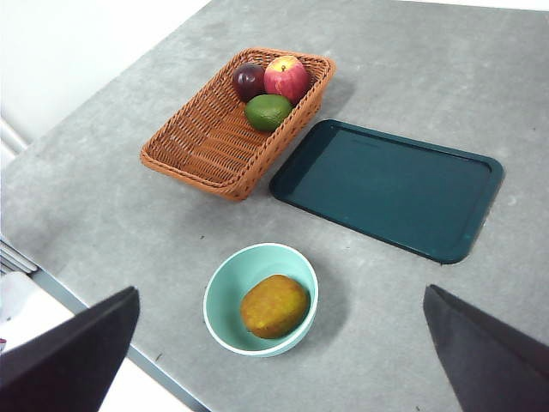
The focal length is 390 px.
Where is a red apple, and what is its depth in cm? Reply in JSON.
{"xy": [286, 76], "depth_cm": 57.4}
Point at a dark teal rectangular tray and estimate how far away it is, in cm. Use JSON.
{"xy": [420, 196], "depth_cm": 47.7}
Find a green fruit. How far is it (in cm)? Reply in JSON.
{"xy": [266, 111], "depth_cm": 56.7}
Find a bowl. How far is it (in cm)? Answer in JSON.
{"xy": [256, 262], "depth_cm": 45.9}
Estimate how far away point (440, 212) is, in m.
0.457
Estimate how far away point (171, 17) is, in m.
1.197
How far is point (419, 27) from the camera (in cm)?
70.3
